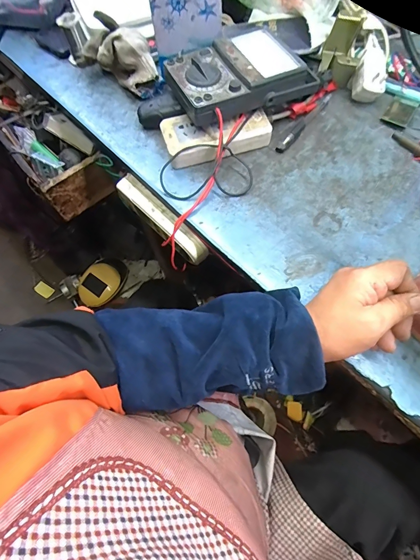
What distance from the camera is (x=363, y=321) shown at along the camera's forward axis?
0.288 metres

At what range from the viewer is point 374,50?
48.3 cm

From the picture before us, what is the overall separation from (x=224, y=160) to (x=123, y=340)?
29.6 cm

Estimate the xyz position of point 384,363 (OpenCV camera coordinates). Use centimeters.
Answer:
(19.0, 9.1, 35.4)

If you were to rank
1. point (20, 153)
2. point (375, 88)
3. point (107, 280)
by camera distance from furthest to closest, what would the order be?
point (107, 280)
point (20, 153)
point (375, 88)

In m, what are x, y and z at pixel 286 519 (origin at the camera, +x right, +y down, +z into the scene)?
(0.097, 0.306, 0.415)

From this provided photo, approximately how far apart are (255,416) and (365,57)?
95.5 centimetres

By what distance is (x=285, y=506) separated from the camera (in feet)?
1.391

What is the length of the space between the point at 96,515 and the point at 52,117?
0.616 meters

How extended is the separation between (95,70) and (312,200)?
43.0cm

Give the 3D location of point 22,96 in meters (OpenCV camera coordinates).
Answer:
(-0.377, -0.369, 0.654)

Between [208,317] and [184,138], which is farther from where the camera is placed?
[184,138]

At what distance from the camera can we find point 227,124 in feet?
1.492

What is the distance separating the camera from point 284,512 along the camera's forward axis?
0.420 metres

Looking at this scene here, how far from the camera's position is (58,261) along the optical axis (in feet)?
4.072

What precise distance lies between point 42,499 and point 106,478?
0.041 meters

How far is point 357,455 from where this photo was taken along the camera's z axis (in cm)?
42.0

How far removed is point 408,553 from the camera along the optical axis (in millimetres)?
918

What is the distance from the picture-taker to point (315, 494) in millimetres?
409

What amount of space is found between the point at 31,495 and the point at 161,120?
459 millimetres

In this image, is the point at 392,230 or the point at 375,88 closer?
the point at 392,230

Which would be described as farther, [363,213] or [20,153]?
[20,153]

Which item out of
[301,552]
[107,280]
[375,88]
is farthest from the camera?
[107,280]
